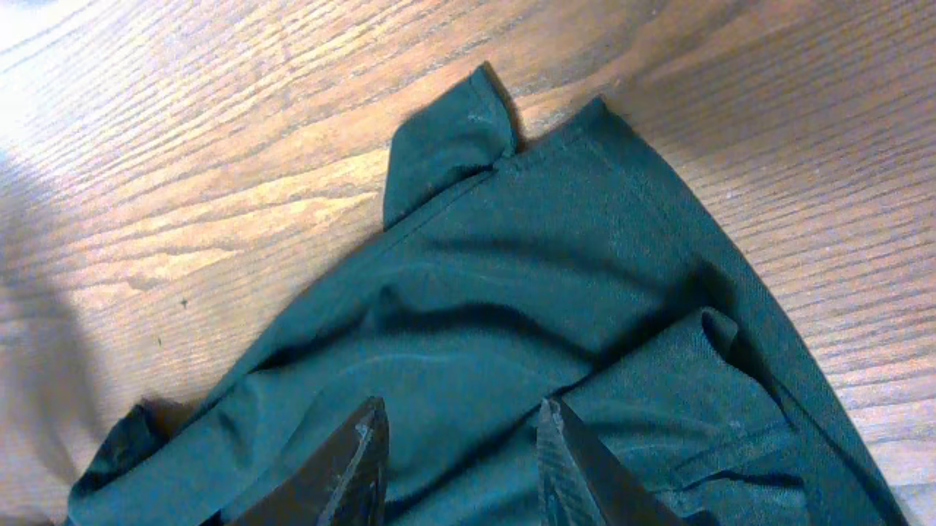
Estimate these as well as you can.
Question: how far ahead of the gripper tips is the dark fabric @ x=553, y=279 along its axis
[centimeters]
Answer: 12.4

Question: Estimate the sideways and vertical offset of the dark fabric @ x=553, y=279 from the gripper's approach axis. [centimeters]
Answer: 4.0 to the right; 2.7 down

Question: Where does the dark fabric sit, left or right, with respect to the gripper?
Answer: right

